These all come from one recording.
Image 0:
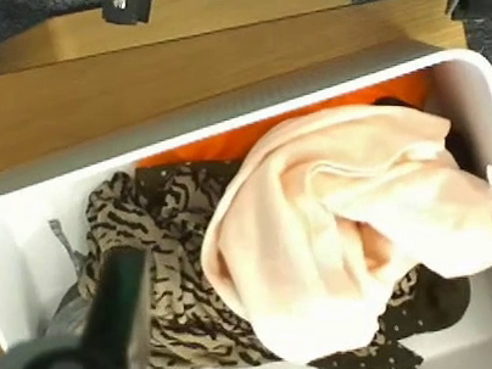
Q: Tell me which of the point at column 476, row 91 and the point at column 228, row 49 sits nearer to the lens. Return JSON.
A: {"estimate": "point at column 476, row 91"}
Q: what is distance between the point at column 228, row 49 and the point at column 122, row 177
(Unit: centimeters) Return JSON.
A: {"estimate_cm": 13}
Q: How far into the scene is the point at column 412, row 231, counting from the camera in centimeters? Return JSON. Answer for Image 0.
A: {"estimate_cm": 60}
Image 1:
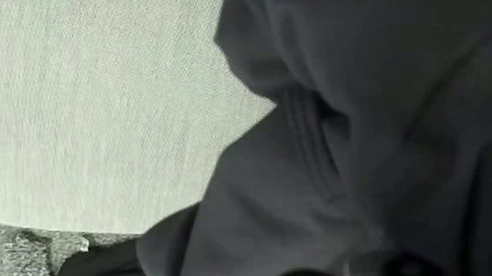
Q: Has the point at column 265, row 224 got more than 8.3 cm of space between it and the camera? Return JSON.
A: {"estimate": true}
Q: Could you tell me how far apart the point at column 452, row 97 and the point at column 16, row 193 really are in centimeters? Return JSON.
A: {"estimate_cm": 85}
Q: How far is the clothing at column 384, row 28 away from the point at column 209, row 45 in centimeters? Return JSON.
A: {"estimate_cm": 70}
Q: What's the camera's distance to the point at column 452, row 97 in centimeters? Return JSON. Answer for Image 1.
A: {"estimate_cm": 13}
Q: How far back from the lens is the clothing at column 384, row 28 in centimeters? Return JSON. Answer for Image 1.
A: {"estimate_cm": 13}
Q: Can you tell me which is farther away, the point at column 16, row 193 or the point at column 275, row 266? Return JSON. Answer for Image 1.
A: {"estimate": "point at column 16, row 193"}
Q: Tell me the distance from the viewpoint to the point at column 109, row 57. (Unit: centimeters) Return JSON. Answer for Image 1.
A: {"estimate_cm": 82}
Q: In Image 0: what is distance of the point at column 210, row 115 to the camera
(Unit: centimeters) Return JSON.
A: {"estimate_cm": 61}
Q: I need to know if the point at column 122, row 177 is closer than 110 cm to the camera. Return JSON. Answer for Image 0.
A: {"estimate": true}
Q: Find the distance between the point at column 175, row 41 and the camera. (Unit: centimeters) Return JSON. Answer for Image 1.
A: {"estimate_cm": 82}
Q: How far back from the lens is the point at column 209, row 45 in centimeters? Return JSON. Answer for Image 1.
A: {"estimate_cm": 82}
